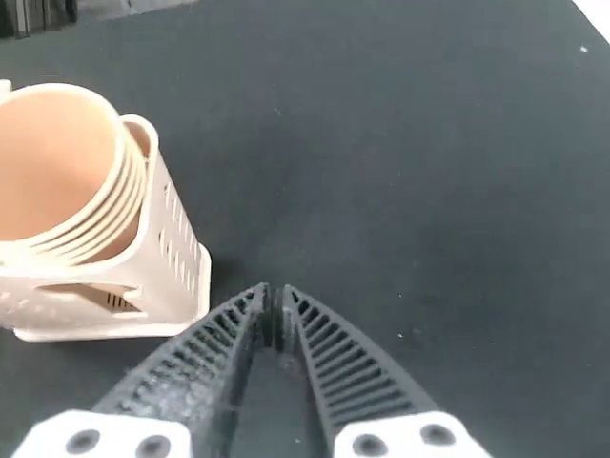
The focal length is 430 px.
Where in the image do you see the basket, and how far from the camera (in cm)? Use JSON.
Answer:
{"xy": [181, 258], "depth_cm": 25.5}

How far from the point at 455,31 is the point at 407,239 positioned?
24.1cm

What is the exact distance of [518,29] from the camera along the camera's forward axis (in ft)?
1.477

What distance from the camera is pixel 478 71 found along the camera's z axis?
0.428 meters

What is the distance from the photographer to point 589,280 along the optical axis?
0.344 meters

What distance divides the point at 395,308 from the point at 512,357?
0.091m

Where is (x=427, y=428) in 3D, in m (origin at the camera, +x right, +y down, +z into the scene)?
(0.021, 0.037, 0.080)

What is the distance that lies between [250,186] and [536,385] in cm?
27.0

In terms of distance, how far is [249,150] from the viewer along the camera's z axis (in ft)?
1.275

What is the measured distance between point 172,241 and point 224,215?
128 mm

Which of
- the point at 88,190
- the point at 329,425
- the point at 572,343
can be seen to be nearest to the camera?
the point at 329,425

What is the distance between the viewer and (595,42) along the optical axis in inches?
17.50

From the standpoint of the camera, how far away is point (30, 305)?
24.0 cm

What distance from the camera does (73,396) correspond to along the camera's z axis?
303mm

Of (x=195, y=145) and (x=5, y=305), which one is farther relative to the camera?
(x=195, y=145)

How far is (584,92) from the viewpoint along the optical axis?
1.372ft

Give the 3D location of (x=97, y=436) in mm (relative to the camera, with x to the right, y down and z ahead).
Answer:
(-38, 36, 75)
